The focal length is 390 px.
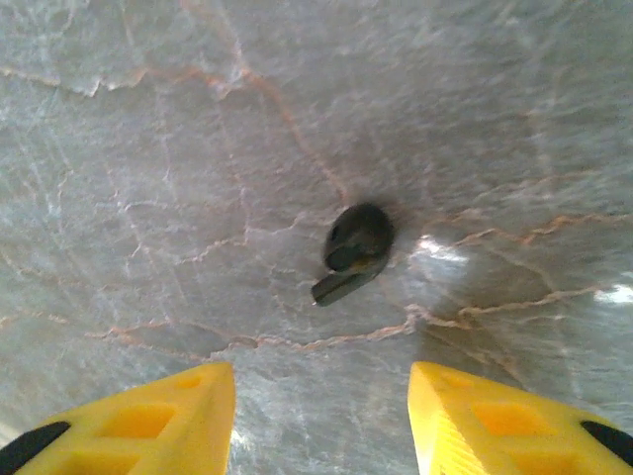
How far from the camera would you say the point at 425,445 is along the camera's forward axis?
0.265 feet

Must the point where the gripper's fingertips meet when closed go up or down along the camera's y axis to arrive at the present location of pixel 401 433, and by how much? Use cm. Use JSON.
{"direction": "down", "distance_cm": 2.5}

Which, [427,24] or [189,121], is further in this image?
[189,121]

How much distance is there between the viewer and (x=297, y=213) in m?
0.091

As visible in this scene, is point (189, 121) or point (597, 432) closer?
point (597, 432)

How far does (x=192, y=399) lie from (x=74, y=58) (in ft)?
0.283

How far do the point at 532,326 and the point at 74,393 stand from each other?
23.9 centimetres

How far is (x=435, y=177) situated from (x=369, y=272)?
0.93 inches

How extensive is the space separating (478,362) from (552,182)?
4.7 centimetres

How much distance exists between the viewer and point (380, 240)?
0.251 feet

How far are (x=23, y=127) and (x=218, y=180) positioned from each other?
71 millimetres

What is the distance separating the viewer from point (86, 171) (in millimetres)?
115

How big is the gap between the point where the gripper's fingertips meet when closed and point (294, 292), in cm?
2.4

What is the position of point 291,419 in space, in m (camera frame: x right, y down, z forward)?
(-0.010, 0.065, 0.136)

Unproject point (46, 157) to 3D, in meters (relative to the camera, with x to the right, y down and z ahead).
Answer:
(-0.085, -0.024, 0.119)

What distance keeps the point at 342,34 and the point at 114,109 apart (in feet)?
0.211

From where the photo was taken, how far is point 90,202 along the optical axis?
121mm

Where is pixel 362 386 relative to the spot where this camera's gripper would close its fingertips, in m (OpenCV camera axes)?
(0.012, 0.009, 0.019)

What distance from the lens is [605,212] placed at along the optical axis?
0.212ft

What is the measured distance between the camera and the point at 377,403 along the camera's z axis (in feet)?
0.370

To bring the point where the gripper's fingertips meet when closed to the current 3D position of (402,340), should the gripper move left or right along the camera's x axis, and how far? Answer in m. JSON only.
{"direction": "right", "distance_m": 0.020}

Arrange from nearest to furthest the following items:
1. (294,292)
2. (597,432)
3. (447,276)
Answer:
(597,432) → (447,276) → (294,292)

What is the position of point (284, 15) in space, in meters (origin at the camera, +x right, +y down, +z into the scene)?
(-0.007, -0.040, 0.070)

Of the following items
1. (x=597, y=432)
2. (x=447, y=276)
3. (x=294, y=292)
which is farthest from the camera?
(x=294, y=292)

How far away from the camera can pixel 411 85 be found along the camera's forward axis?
6.7 centimetres

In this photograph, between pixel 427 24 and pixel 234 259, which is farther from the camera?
pixel 234 259

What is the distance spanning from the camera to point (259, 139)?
0.085 meters
